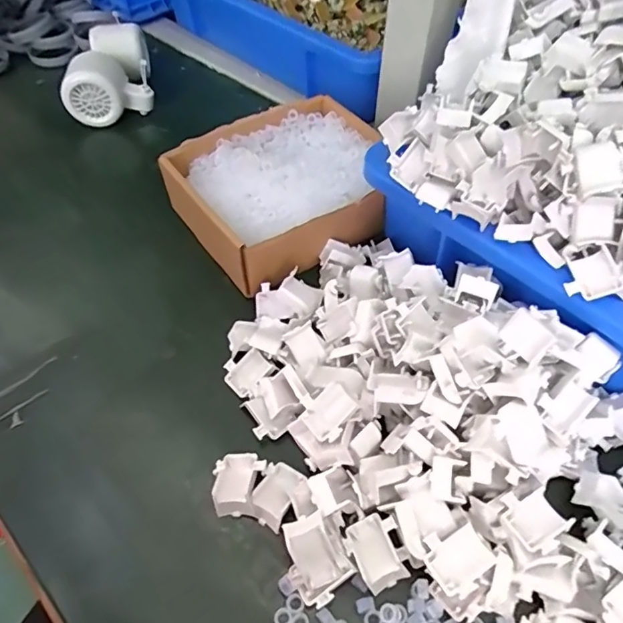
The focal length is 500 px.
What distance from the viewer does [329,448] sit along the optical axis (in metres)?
0.276

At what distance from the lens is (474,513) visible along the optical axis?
10.33 inches

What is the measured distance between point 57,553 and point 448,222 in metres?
0.290

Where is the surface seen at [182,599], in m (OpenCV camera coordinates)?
(-0.065, 0.144, 0.251)

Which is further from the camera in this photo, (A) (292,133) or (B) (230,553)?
(A) (292,133)

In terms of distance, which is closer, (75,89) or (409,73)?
(409,73)

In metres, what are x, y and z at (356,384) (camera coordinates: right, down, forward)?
(0.027, 0.044, 0.303)

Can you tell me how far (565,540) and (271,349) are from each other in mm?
190

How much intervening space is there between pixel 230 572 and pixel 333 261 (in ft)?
0.695

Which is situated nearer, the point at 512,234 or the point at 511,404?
the point at 511,404

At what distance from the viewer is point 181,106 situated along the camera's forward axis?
0.580 m

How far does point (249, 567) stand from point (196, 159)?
0.307m

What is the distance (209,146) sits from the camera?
1.371ft

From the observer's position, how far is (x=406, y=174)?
32.9cm

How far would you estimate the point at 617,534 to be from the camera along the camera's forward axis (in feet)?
0.870

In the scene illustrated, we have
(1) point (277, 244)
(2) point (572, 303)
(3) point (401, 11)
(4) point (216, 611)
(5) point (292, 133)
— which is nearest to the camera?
(4) point (216, 611)

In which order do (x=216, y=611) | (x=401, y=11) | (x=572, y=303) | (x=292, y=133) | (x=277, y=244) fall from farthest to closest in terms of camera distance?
1. (x=292, y=133)
2. (x=401, y=11)
3. (x=277, y=244)
4. (x=572, y=303)
5. (x=216, y=611)

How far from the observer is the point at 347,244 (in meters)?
0.392

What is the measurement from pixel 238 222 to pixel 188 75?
32.0 centimetres

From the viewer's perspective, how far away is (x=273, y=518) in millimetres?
273

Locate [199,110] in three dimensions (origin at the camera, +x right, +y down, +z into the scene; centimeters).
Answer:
(-12.9, -23.1, 57.9)

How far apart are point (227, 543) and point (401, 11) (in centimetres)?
39.4

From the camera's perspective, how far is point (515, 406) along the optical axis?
25.7 centimetres
